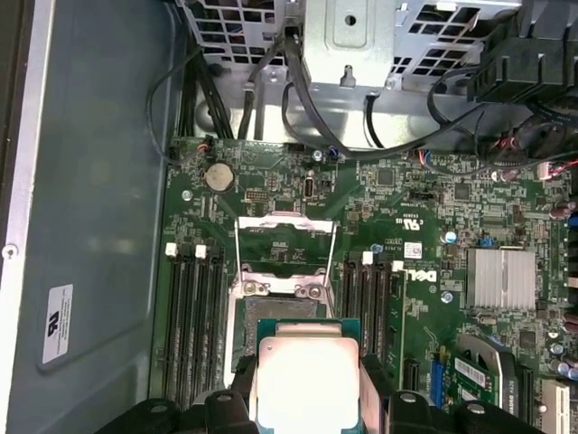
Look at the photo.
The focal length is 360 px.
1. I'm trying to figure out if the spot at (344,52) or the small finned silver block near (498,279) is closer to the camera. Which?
The spot at (344,52)
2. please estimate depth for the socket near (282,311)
254 mm
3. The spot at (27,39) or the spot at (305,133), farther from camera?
The spot at (305,133)
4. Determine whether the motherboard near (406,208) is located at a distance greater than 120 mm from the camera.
Yes
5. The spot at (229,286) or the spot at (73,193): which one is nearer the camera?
The spot at (73,193)
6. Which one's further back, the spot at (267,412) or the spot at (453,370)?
The spot at (453,370)
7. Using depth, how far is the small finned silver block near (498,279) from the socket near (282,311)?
154 mm
